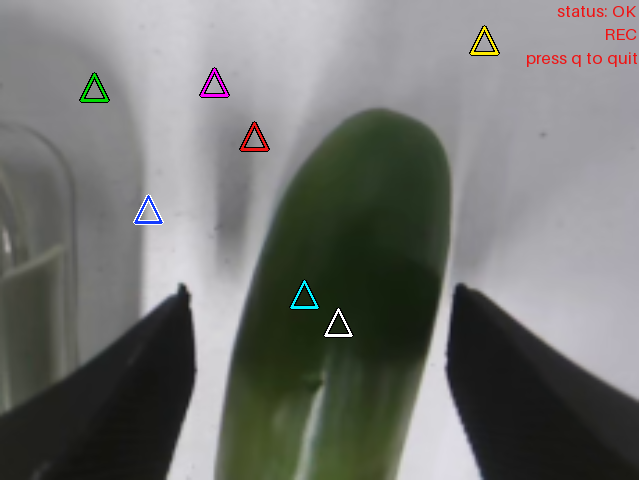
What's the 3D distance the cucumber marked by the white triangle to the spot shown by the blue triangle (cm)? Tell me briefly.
7.2 centimetres
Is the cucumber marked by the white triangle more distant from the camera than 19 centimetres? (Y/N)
N
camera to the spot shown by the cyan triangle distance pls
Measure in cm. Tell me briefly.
The camera is 11.8 centimetres from the spot shown by the cyan triangle.
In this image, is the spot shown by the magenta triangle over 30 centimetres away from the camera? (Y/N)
N
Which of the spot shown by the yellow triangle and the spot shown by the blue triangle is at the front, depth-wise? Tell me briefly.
The spot shown by the yellow triangle is in front.
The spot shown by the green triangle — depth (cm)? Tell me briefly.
Looks like 14.3 centimetres.
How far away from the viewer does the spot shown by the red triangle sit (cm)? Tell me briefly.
Approximately 14.0 centimetres.
